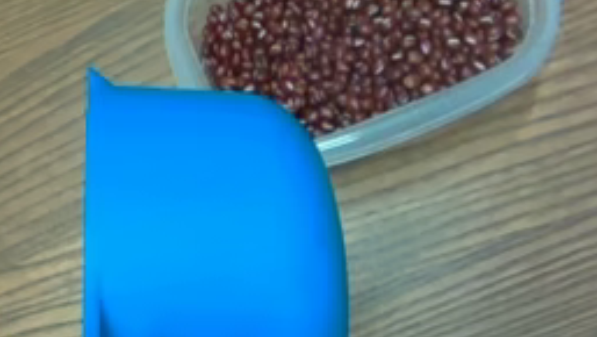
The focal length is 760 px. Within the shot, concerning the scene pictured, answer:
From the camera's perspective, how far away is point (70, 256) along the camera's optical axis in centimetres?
39.3

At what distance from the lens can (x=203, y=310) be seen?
0.095m

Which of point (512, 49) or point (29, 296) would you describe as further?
point (29, 296)

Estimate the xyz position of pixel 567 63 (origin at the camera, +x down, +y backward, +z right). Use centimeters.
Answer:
(-5.2, -40.7, 12.7)

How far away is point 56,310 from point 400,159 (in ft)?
0.635

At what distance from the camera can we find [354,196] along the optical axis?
39.6cm

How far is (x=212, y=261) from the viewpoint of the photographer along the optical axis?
0.097 metres

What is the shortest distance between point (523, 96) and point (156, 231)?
1.101 ft

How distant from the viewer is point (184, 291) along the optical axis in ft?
0.312

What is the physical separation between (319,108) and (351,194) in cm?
6.0

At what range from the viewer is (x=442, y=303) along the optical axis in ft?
1.258

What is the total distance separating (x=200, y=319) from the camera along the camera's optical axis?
95 mm

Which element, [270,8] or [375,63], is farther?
[270,8]

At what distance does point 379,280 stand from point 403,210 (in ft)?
0.118

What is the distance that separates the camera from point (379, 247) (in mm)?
390

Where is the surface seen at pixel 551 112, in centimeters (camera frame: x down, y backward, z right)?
(-2.8, -40.2, 11.8)

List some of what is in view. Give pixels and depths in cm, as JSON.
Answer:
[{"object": "scoop", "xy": [219, 284], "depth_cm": 9.7}]
